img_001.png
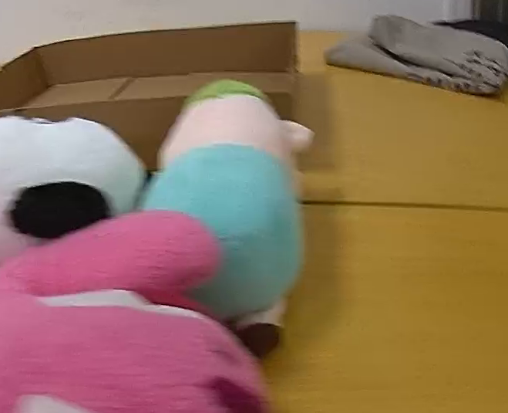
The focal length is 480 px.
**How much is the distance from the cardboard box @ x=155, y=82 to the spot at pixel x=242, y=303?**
536 millimeters

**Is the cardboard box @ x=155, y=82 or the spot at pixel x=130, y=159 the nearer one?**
The spot at pixel x=130, y=159

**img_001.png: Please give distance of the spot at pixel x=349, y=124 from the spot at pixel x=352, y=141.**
51 millimeters

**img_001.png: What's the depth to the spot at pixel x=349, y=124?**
564 millimeters

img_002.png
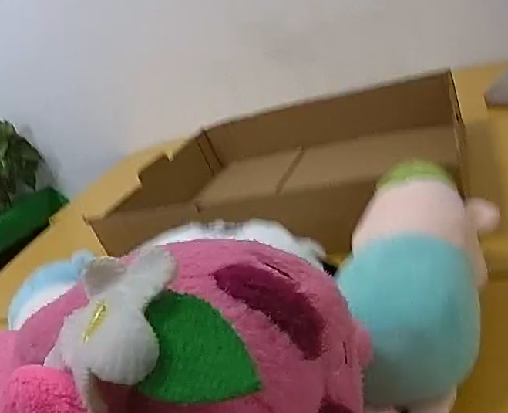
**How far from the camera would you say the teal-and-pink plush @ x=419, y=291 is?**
250 millimeters

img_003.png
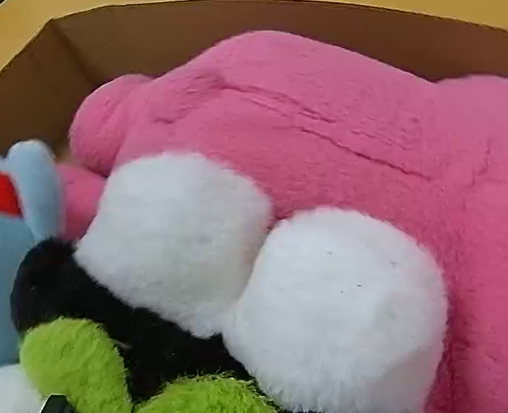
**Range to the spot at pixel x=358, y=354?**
77 millimeters

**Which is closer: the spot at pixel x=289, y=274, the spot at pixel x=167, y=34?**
The spot at pixel x=289, y=274

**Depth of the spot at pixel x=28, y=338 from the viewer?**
98 millimeters

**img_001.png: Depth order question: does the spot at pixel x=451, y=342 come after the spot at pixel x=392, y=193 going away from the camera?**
Nope

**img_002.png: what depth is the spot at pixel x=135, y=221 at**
530 millimeters

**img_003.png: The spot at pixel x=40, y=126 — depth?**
303 millimeters

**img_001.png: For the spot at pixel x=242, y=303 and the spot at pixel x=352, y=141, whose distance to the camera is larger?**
The spot at pixel x=352, y=141

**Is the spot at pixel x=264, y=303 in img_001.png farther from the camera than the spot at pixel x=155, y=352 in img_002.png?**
Yep

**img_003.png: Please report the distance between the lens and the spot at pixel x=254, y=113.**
145 millimeters

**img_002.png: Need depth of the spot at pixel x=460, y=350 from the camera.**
237 millimeters

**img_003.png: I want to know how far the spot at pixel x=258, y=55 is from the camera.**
156 millimeters

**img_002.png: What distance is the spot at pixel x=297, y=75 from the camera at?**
1133 millimeters

